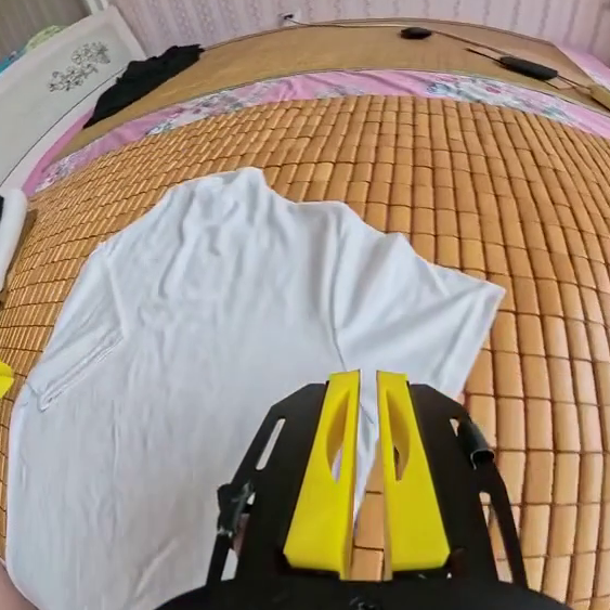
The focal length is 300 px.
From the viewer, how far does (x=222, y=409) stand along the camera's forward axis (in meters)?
0.243

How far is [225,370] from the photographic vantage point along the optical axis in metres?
0.262

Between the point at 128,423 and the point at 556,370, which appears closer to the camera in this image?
the point at 556,370

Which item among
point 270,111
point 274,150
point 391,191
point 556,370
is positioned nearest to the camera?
point 556,370

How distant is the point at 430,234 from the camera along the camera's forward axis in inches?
11.38

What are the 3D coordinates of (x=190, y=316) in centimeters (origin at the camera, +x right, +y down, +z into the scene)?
(-11.7, 0.8, 30.6)

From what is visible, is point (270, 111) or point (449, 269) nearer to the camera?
point (449, 269)

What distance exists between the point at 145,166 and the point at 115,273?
29.4 centimetres

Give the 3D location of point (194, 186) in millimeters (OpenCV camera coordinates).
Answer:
(-154, -165, 407)

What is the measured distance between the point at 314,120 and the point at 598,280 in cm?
46.5

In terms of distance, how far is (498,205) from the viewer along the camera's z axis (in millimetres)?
295

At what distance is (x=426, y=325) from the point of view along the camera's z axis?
236mm

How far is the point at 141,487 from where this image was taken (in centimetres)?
22.6

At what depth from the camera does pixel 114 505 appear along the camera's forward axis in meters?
0.223

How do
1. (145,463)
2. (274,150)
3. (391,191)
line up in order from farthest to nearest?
(274,150), (391,191), (145,463)

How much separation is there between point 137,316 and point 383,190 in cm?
31.0

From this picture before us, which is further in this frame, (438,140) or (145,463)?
(438,140)

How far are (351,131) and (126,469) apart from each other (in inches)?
19.78

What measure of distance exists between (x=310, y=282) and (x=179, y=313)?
142mm

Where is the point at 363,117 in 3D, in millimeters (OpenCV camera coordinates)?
(78, -305, 449)

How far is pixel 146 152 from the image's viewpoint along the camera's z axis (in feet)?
1.977

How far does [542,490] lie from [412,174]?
14.13 inches

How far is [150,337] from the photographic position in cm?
30.9
